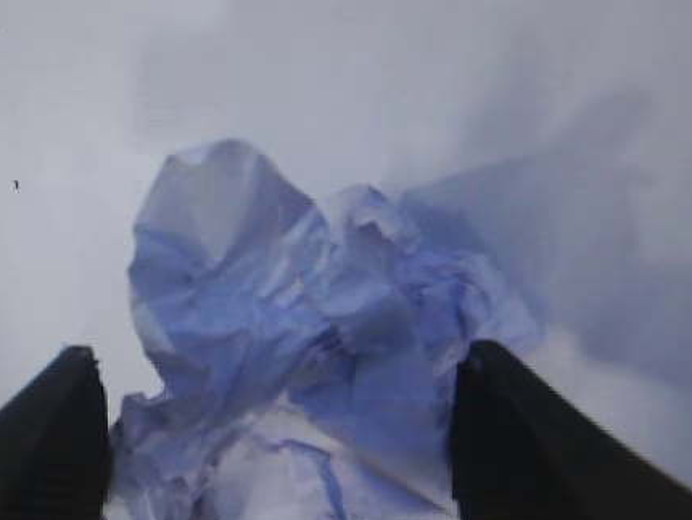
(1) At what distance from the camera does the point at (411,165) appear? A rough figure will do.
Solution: about 0.16 metres
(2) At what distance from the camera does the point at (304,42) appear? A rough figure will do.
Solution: about 0.16 metres
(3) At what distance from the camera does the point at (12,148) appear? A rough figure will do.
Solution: about 0.20 metres
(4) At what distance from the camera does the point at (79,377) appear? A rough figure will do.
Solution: about 0.10 metres
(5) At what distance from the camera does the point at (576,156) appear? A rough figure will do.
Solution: about 0.15 metres
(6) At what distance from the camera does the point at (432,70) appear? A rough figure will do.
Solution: about 0.16 metres
